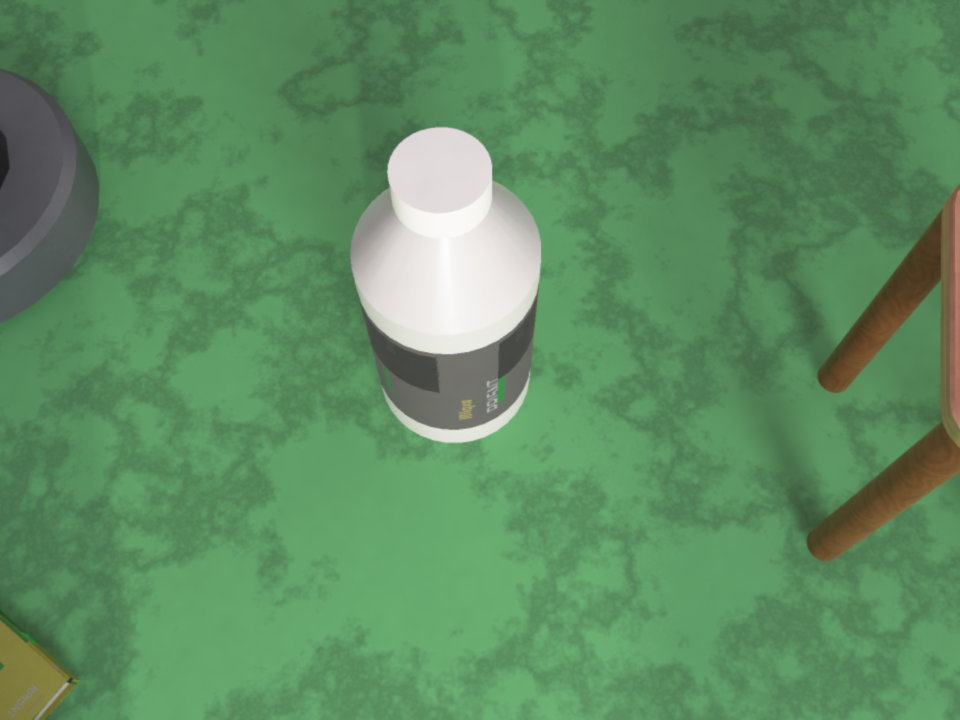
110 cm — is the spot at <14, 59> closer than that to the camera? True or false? True
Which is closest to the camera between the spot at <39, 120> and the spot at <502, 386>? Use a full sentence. Depth-wise, of the spot at <39, 120> and the spot at <502, 386>, the nearer is the spot at <502, 386>.
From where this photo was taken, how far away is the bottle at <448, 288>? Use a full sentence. The camera is separated from the bottle at <448, 288> by 29.1 cm.
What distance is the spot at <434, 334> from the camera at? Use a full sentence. From the lens, the spot at <434, 334> is about 30.0 cm away.
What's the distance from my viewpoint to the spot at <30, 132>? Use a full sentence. From the lens, the spot at <30, 132> is about 41.4 cm away.
